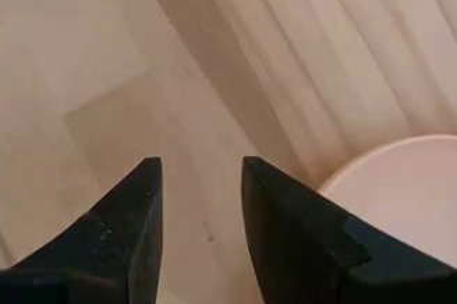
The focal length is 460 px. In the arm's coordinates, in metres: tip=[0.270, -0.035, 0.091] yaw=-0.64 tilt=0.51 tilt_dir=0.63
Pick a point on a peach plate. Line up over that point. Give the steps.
Peach plate: pixel (446, 219)
Spot straight below the gripper: (151, 164)
Gap right in the image ≈ 0.145 m
Gap up in the image ≈ -0.028 m
Image right, in the arm's axes = (cos(yaw), sin(yaw)) = (cos(-0.64), sin(-0.64)) = (0.802, -0.597)
Image up, in the arm's axes = (-sin(yaw), cos(yaw)) = (0.597, 0.802)
Move = gap right × image right + gap up × image up = 0.145 × (0.802, -0.597) + (-0.028) × (0.597, 0.802) = (0.100, -0.109) m
New position = tip + move = (0.270, -0.035) + (0.100, -0.109) = (0.370, -0.144) m
Length of the move = √(0.100² + (-0.109)²) = 0.148 m
Lined up to begin with (within 0.02 m)? 0.148 ≥ 0.02, so no
